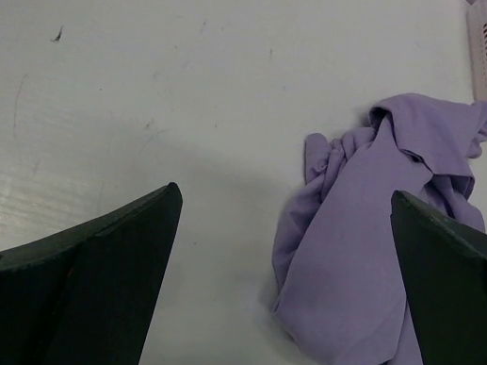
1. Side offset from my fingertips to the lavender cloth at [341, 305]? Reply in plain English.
It's 3.5 cm right.
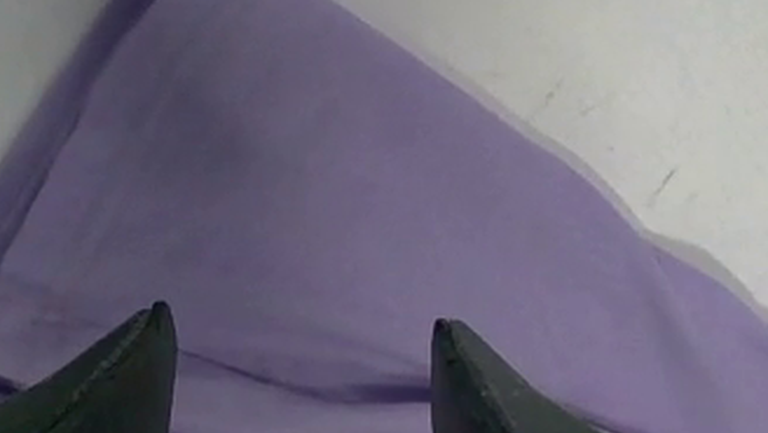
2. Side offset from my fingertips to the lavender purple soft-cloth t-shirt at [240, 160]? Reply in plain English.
It's 2.2 cm left.
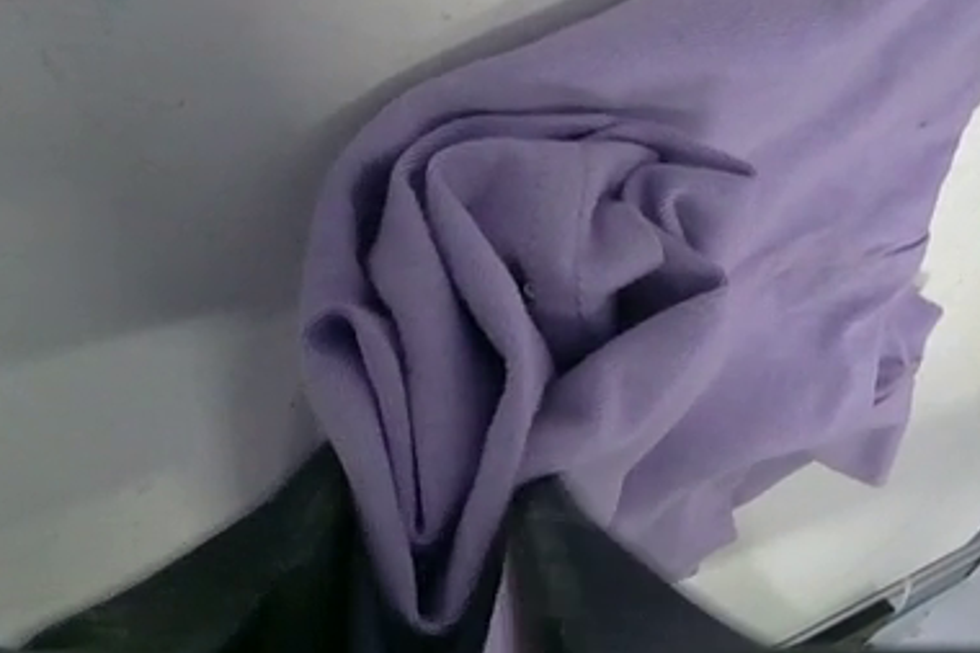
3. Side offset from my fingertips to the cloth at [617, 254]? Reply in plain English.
It's 2.7 cm right.
